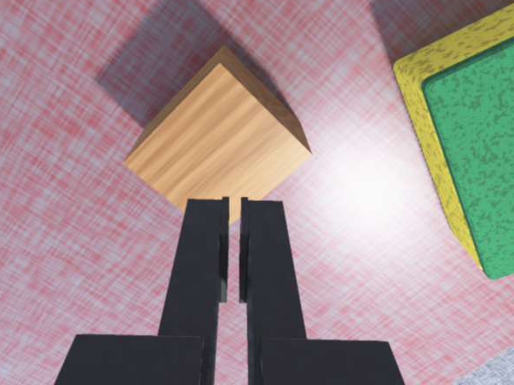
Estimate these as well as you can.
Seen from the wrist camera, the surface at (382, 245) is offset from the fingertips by 3.2 inches right.
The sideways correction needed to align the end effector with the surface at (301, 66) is 1.1 inches right.
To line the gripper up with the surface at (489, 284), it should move 5.9 inches right and 4.4 inches down.
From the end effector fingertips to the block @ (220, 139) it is 2.7 inches.
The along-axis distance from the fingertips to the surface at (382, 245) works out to 4.2 inches.
